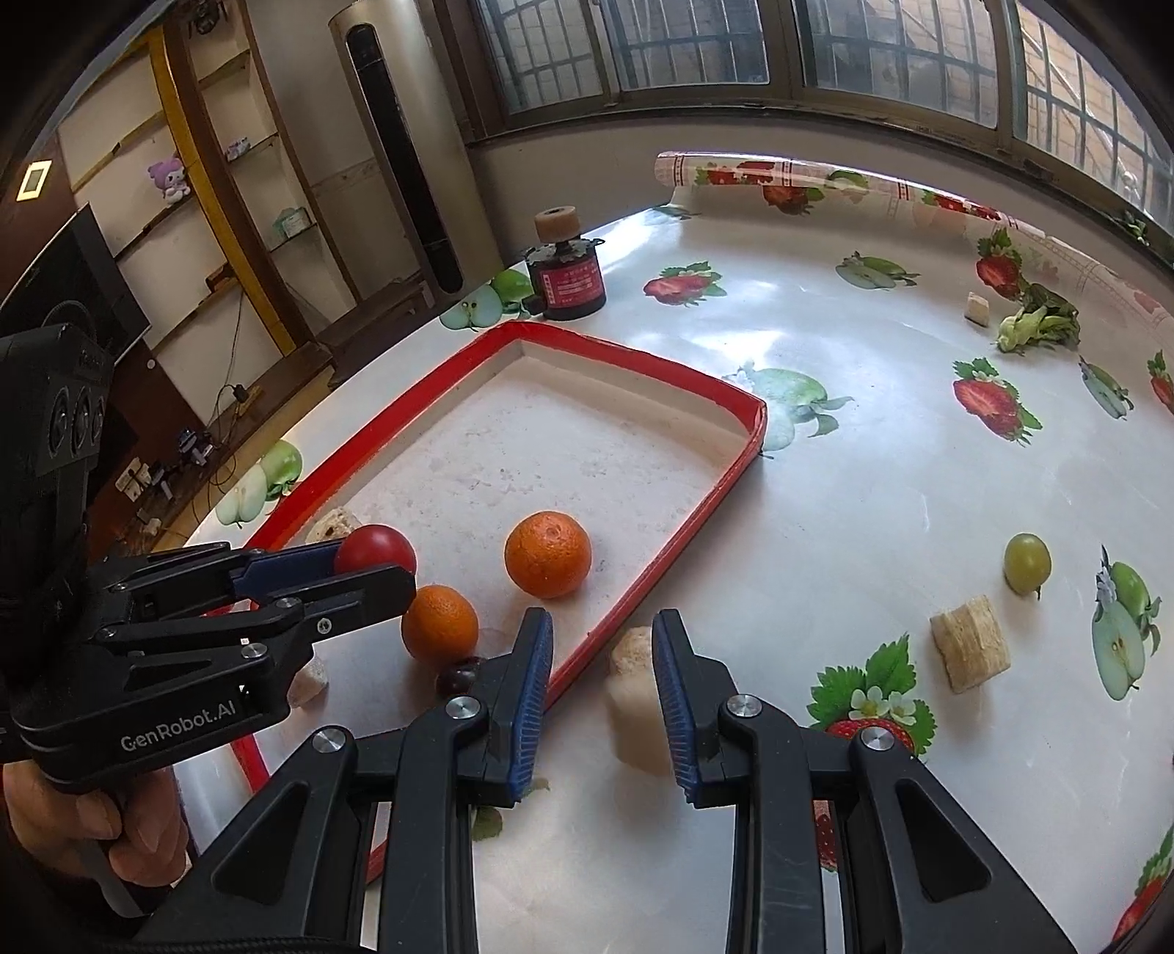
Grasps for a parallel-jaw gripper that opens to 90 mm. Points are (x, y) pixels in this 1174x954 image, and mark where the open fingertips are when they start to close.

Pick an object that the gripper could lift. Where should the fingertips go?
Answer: [[496, 600], [613, 537]]

